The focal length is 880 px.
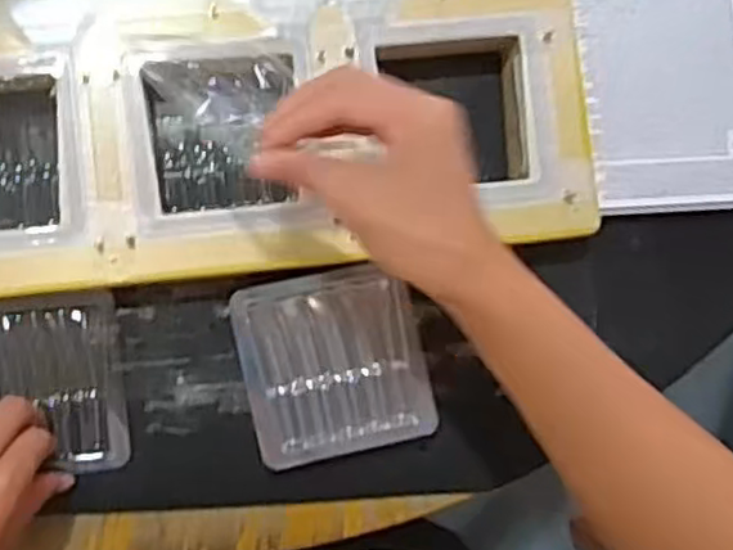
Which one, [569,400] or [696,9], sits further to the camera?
[696,9]

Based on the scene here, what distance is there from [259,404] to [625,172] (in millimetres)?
267

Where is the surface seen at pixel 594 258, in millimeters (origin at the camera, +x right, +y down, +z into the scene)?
(142, -11, 572)

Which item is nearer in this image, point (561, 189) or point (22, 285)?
point (22, 285)

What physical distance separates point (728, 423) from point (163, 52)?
126.7cm

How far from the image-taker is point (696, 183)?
1.853 feet

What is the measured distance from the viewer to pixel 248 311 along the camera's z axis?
19.88 inches

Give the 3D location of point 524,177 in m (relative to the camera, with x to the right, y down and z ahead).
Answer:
(0.093, -0.058, 0.534)

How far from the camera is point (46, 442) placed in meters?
0.452

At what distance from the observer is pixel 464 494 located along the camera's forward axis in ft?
1.820

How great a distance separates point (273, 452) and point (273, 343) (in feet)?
0.204

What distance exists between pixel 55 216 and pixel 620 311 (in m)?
0.354

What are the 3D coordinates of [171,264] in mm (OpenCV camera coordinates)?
(-110, -6, 484)

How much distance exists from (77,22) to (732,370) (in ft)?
4.235

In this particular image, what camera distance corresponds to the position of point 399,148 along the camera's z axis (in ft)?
1.261

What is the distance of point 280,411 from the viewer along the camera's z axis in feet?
1.683

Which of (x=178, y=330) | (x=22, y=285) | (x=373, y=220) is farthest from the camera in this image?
(x=178, y=330)

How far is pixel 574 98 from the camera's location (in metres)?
0.529

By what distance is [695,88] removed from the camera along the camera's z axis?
0.562 metres

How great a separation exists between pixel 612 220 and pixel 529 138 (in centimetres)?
8.5

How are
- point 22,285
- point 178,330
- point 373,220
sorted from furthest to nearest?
point 178,330, point 22,285, point 373,220

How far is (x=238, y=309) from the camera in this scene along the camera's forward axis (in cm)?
50.2

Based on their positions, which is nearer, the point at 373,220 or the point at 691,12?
the point at 373,220
